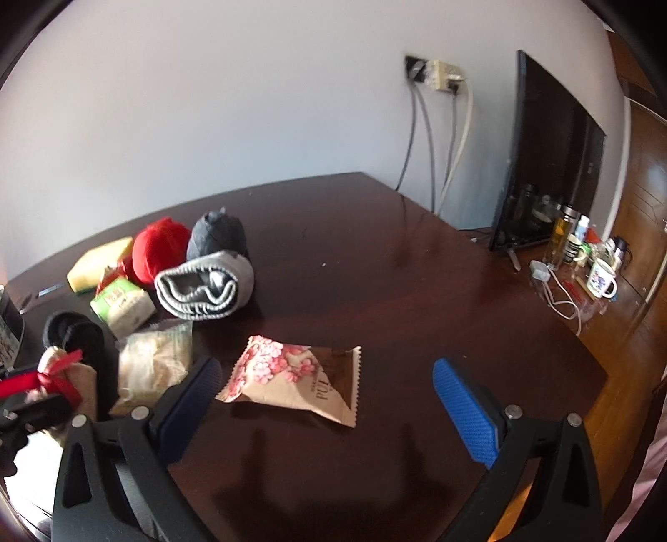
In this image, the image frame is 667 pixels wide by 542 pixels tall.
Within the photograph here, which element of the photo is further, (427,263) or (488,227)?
(488,227)

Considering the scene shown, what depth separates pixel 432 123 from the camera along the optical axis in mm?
477

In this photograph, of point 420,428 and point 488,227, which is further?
point 488,227

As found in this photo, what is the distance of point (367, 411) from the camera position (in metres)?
0.13

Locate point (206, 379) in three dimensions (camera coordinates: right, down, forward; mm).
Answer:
(-46, 38, 89)

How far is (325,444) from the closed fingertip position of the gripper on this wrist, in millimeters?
49

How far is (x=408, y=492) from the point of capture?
8.8 cm

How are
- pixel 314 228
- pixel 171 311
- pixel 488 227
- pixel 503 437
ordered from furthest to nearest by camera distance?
pixel 488 227, pixel 314 228, pixel 171 311, pixel 503 437

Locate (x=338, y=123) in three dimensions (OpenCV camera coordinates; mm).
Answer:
(32, -321, 450)

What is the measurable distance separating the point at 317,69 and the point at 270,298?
1.484 feet

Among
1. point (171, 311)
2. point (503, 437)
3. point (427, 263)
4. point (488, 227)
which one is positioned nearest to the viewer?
point (503, 437)

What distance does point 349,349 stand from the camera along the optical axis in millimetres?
162

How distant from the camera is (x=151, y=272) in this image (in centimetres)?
18.6

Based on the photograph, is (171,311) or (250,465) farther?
(171,311)

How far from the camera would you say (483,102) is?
1.459ft

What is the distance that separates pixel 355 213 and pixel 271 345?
0.788 ft

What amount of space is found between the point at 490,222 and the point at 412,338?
755 millimetres

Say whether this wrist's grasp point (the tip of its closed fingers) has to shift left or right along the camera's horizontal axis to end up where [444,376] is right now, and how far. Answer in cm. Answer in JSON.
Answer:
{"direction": "right", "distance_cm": 5.0}

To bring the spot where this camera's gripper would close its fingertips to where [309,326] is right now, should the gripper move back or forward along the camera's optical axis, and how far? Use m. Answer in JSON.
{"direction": "forward", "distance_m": 0.051}

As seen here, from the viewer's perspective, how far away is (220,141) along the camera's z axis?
412mm

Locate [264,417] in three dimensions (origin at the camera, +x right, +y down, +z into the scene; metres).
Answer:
(-0.032, 0.075, 0.127)

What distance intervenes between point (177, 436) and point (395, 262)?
0.22m

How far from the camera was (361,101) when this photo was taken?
1.405ft

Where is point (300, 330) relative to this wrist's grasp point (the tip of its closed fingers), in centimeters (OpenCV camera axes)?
(-1.6, -0.3, 4.8)

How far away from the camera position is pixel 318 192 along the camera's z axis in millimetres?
409

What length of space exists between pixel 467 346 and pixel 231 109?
50.9 cm

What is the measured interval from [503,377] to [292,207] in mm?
330
